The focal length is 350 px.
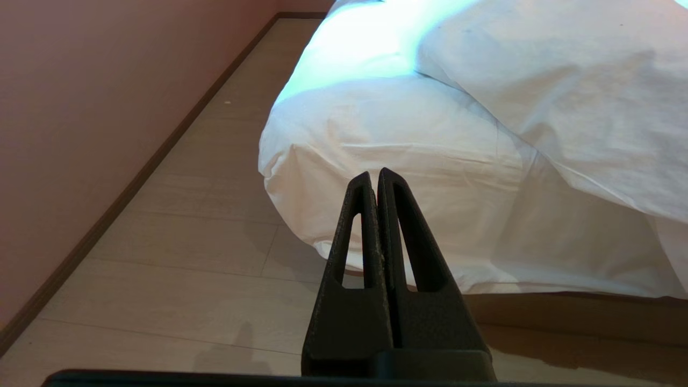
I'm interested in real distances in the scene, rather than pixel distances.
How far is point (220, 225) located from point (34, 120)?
526 mm

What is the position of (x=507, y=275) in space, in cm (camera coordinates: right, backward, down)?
(28.1, -60.7, 13.6)

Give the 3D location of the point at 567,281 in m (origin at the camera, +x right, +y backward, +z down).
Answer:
(0.378, -0.592, 0.144)

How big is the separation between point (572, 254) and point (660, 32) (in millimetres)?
337

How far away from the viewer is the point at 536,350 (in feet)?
2.739

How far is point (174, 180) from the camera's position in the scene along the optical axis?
4.070 feet

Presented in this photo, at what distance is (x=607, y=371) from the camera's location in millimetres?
795

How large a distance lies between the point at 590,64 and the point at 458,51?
175 mm

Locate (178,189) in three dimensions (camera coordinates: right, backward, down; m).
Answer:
(-0.583, -1.212, -0.027)

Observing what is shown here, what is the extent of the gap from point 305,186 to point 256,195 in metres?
0.640

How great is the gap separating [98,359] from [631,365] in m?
1.273

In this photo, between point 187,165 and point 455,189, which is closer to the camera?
point 455,189

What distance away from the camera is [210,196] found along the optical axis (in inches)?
46.59

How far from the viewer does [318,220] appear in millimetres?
624

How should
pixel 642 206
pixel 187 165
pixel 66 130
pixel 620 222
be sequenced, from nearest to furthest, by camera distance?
pixel 642 206 → pixel 620 222 → pixel 66 130 → pixel 187 165

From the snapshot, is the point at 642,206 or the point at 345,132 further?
the point at 345,132

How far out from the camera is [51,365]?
853 millimetres

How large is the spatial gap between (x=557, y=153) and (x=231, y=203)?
3.181ft

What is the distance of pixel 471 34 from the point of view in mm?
505

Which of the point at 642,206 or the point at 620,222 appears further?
the point at 620,222

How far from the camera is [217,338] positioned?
873 mm

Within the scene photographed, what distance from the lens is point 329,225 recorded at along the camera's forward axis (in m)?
0.617

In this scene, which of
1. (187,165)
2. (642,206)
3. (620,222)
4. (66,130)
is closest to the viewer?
(642,206)
